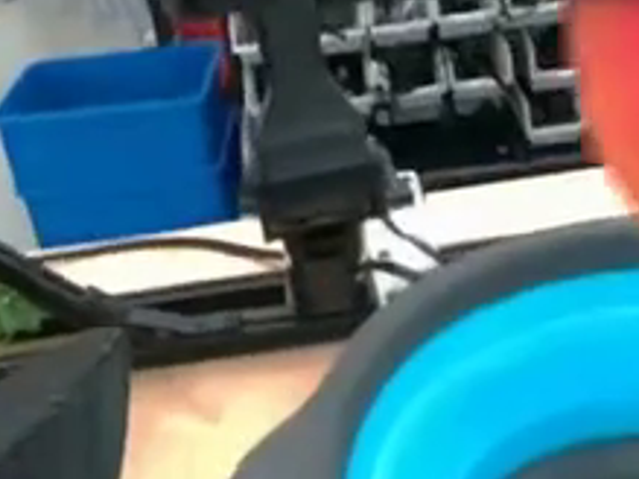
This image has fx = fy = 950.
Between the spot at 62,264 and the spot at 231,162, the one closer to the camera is the spot at 62,264.
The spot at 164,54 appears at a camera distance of 2444 mm.
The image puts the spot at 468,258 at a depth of 312 mm.
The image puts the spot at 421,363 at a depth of 295 mm.
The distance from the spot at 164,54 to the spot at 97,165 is 377 mm.
